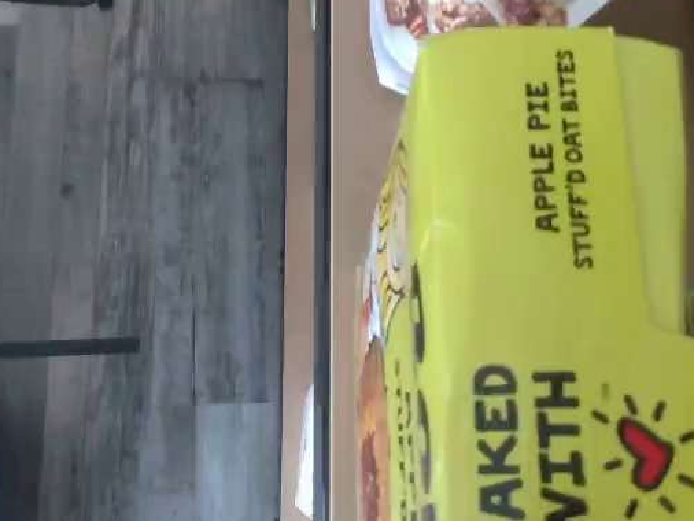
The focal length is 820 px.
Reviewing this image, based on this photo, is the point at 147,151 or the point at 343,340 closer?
the point at 343,340

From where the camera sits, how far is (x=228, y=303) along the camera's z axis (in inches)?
40.04

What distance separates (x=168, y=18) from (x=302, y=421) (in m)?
0.571

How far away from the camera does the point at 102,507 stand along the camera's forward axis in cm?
93.8

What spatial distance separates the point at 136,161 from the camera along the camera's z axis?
1.051 meters

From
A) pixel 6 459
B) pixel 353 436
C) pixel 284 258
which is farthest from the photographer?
pixel 284 258

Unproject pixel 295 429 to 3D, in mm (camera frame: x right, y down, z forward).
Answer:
(-57, 187, 912)

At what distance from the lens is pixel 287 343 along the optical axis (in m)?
0.941

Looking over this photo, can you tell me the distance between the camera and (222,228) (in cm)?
104.1

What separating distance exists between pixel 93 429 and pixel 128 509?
0.325ft

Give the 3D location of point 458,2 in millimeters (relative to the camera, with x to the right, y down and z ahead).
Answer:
(34, -78, 252)

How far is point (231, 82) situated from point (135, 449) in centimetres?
48.1

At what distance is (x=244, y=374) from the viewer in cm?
99.7

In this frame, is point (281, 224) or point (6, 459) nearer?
point (6, 459)

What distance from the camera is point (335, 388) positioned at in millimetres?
284

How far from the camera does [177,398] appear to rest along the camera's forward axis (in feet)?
3.212

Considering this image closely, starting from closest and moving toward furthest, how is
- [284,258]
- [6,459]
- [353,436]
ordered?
[353,436] < [6,459] < [284,258]

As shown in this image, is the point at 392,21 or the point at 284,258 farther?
the point at 284,258

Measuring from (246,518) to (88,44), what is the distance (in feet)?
2.081

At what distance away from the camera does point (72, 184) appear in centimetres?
103.4

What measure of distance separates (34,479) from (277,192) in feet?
1.456

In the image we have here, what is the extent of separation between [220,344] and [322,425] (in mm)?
724

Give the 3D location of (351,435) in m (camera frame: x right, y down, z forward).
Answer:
(0.002, 0.059, 0.278)
